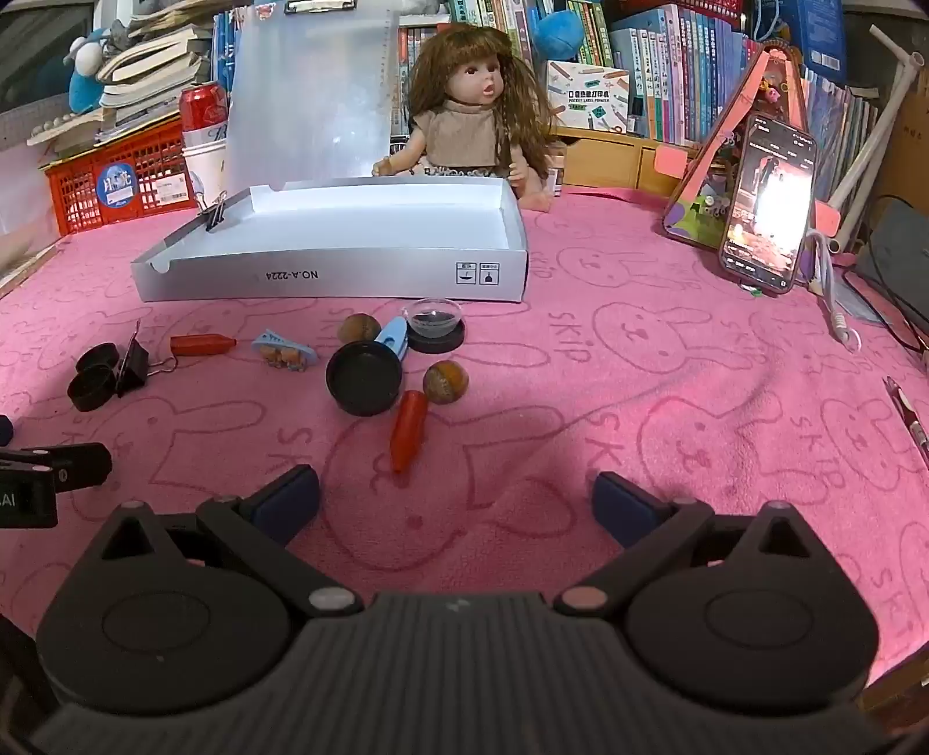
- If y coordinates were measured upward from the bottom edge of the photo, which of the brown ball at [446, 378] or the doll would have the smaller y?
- the brown ball
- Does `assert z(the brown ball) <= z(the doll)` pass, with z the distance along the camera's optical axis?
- yes
